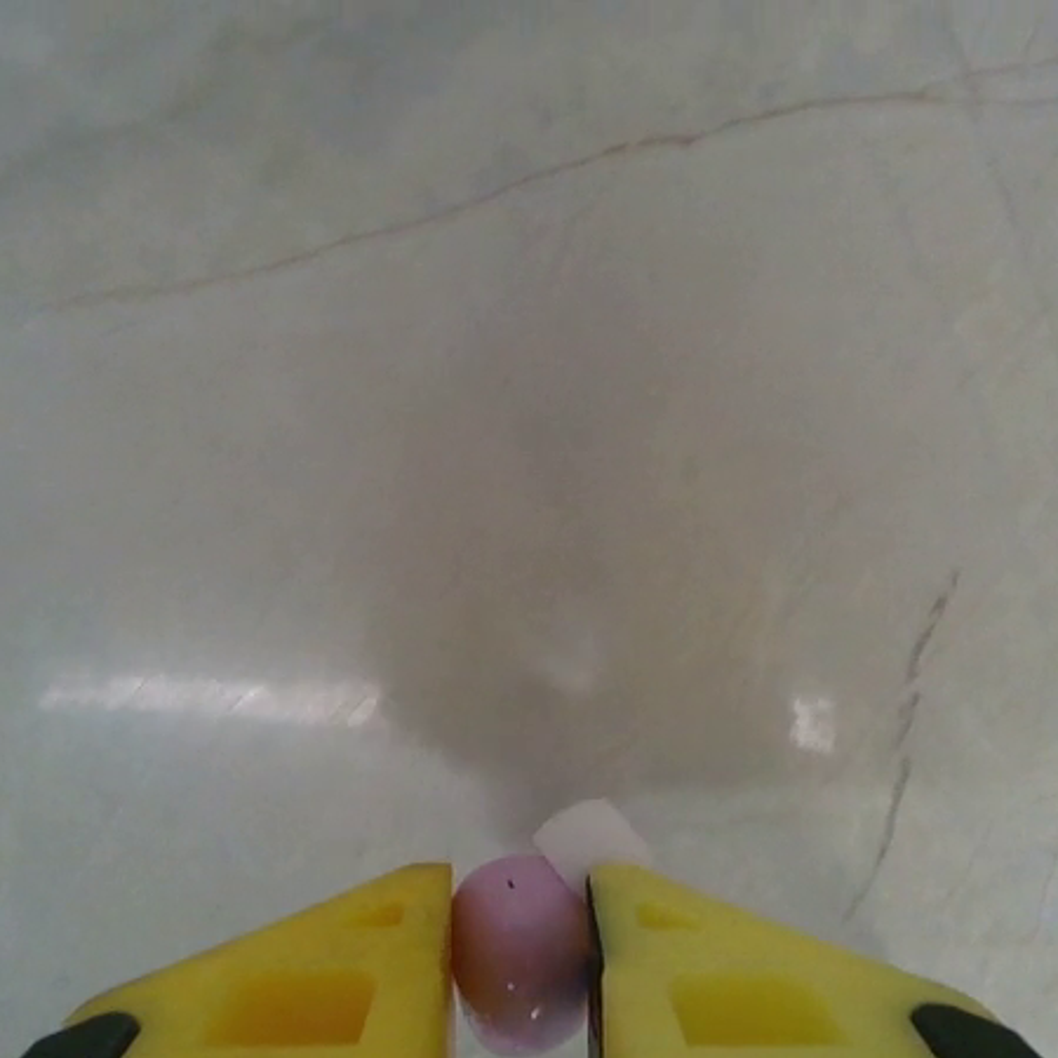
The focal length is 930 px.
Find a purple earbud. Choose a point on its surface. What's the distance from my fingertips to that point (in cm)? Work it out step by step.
Where the fingertips would meet: pixel (521, 916), depth ≈ 9.3 cm
Purple earbud: pixel (520, 953), depth ≈ 8.3 cm
Ahead = object depth - fingertip depth = 8.3 - 9.3 = -1.0 cm
Right of the fingertips ≈ 0.0 cm
Down from the fingertips ≈ 0.0 cm
Straight-line distance = sqrt(ahead^2 + right^2 + down^2) = sqrt((-1.0)^2 + 0.0^2 + 0.0^2) = 1.0 cm
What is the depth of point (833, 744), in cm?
9.9
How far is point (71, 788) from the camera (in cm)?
11.2
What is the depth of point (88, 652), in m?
0.104
